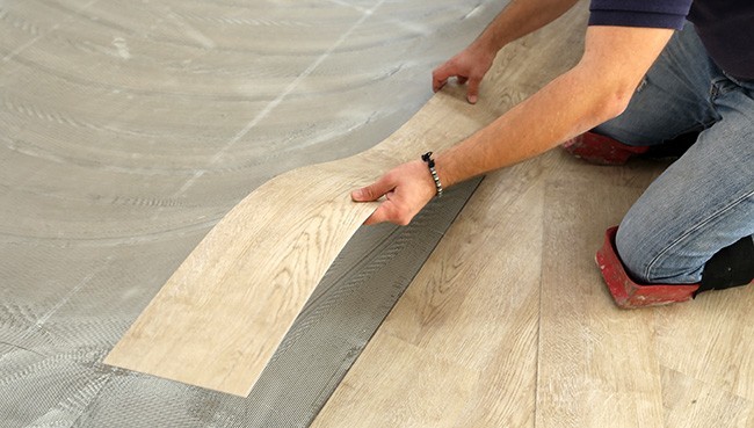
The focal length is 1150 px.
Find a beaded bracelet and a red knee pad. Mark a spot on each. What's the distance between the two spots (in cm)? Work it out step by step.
Beaded bracelet: pixel (433, 172), depth ≈ 163.5 cm
Red knee pad: pixel (630, 287), depth ≈ 172.0 cm
Difference in the image plane ≈ 34.4 cm
Depth difference = 172.0 − 163.5 = 8.5 cm
Distance = √(difference in the image plane² + depth difference²) = √(34.4² + 8.5²) = 35.4 cm
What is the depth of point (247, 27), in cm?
210.0
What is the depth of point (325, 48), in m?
2.09
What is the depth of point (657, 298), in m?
1.74
